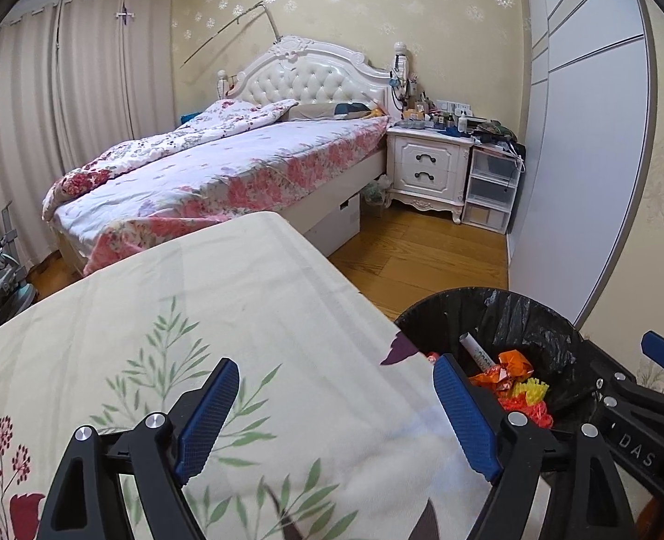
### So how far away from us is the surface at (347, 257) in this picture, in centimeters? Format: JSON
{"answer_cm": 144.9}

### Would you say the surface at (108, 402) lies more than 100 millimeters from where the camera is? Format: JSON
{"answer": true}

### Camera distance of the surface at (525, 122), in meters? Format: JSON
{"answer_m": 1.408}

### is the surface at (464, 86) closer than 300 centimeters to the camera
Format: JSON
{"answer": true}

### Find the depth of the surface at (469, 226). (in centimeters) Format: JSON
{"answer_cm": 170.6}

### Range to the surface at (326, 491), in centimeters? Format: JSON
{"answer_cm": 12.3}

